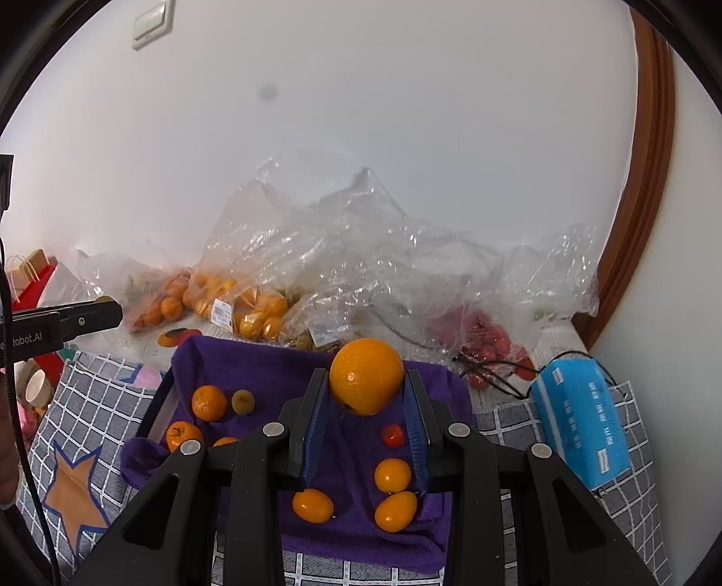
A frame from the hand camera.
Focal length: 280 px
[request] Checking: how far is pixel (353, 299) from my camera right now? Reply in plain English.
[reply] About 30.1 cm.
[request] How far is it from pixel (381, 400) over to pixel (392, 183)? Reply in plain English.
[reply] The distance is about 30.8 cm.
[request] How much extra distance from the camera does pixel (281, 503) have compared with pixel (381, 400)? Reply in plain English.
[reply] The gap is 9.5 cm.
